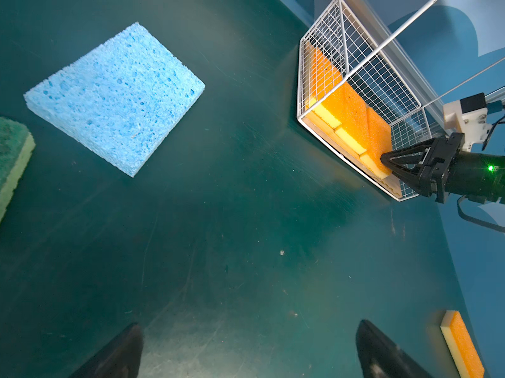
Q: Please report the left/right offset of the orange sponge near [378, 129] from the gripper. I need it in cm. No need to be exact.
A: right by 24 centimetres
Q: Tell me whether the blue sponge near [120, 97] is above or below the gripper axis in the wrist view, and how far. I need it in cm. No need to be exact.
A: up by 8 centimetres
Q: Depth estimate for the blue sponge near [120, 97], please. I need it in cm. No need to be exact.
A: 16 centimetres
Q: vertical distance from gripper axis to the orange sponge near [378, 129] (tool frame) (cm)? No need to be exact.
A: up by 2 centimetres
Q: Please say if the blue sponge near [120, 97] is on the left or right of the tool.
A: left
